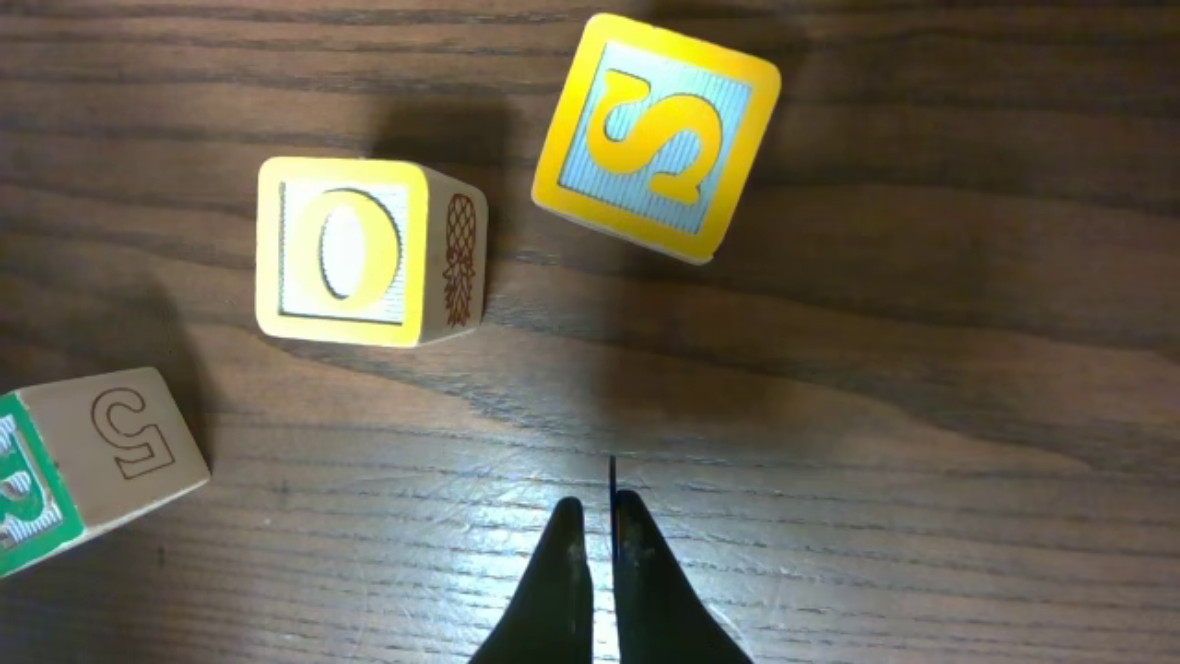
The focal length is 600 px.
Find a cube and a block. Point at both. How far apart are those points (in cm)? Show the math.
Cube: at (100, 454), depth ≈ 11.7 cm
Block: at (666, 104), depth ≈ 8.6 cm
Difference across the image ≈ 12.1 cm
Depth difference = 11.7 - 8.6 = 3.1 cm
Distance = sqrt(difference across the image^2 + depth difference^2) = sqrt(12.1^2 + 3.1^2) = 12.5 cm
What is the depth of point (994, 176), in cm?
10.8
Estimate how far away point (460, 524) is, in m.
0.130
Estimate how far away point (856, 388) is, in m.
0.115
